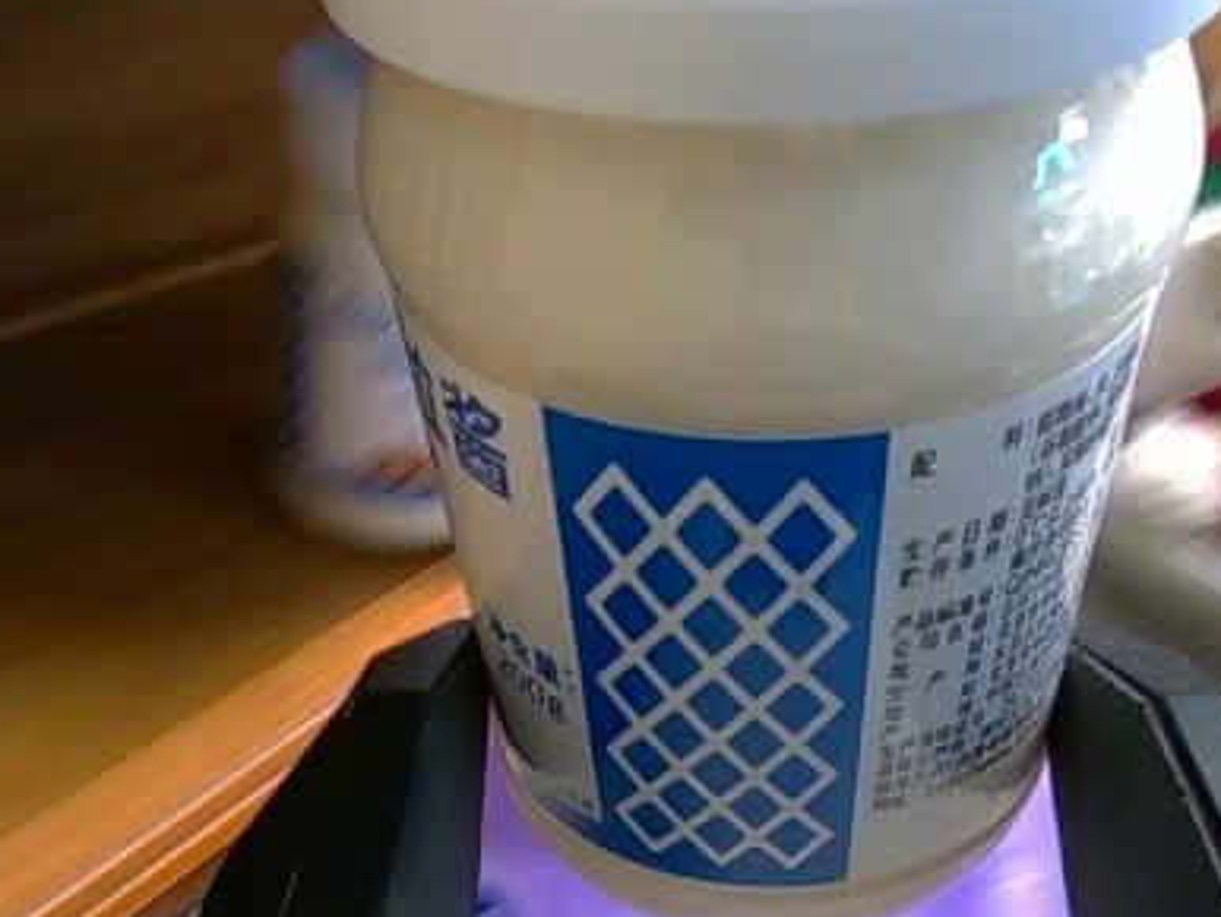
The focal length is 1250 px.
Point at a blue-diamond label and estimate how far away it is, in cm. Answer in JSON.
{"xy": [779, 649], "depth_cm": 7.9}
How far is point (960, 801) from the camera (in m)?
0.097
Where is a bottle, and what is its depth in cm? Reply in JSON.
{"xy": [786, 150], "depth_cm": 6.0}
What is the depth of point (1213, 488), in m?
0.346
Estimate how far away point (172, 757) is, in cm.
20.7
